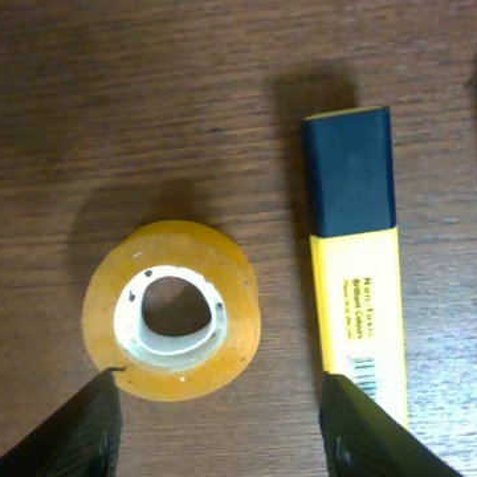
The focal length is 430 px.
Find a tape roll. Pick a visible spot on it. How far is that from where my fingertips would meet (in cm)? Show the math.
Where the fingertips would meet: pixel (221, 394), depth ≈ 9.5 cm
Tape roll: pixel (178, 369), depth ≈ 13.6 cm
Ahead = object depth - fingertip depth = 13.6 - 9.5 = 4.1 cm
Right of the fingertips ≈ -1.4 cm
Down from the fingertips ≈ 0.7 cm
Straight-line distance = sqrt(ahead^2 + right^2 + down^2) = sqrt(4.1^2 + (-1.4)^2 + 0.7^2) = 4.4 cm
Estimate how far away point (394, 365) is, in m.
0.13
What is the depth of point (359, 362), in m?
0.13
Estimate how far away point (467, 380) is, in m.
0.15
